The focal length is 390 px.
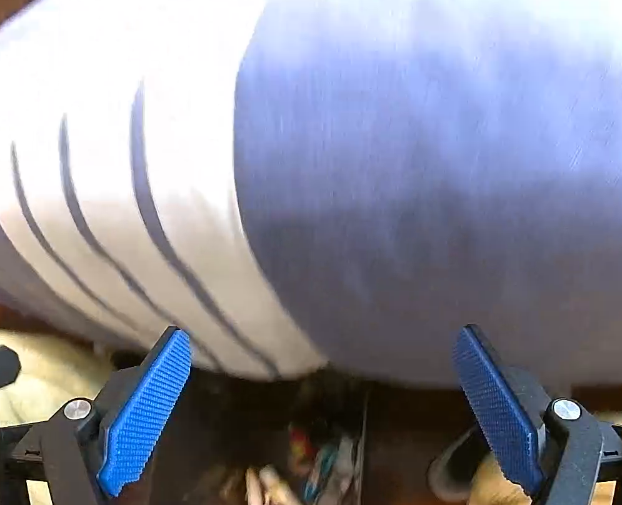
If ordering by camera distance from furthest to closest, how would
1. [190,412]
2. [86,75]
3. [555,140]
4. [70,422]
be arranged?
[190,412] → [86,75] → [555,140] → [70,422]

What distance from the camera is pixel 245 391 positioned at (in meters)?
0.543

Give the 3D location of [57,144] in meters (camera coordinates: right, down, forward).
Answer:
(-0.134, -0.055, 0.165)

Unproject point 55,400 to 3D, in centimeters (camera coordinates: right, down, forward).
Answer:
(-28.5, 17.0, 33.9)

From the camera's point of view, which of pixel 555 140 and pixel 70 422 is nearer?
pixel 70 422

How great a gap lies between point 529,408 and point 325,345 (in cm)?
17.7

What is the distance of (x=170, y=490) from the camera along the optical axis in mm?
464

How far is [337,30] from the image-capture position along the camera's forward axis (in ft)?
0.447

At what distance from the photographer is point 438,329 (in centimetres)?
17.8

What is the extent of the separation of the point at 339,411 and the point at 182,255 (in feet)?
1.326

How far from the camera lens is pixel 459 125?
12.2 cm

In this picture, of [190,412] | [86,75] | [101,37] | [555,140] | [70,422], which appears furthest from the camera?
[190,412]

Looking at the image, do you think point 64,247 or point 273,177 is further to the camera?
point 64,247

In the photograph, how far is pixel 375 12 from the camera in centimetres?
13.8

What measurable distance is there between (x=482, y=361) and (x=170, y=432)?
0.561 metres

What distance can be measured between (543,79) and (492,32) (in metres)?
0.029

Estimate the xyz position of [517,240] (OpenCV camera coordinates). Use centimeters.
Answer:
(7.7, -0.4, 12.9)

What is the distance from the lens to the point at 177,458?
0.493 m

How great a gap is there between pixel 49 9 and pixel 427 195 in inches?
27.37

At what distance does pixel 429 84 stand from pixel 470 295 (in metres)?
0.087

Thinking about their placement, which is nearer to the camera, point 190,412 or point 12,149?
point 12,149

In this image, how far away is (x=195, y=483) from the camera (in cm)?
46.7

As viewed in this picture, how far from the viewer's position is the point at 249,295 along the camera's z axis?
7.71 inches
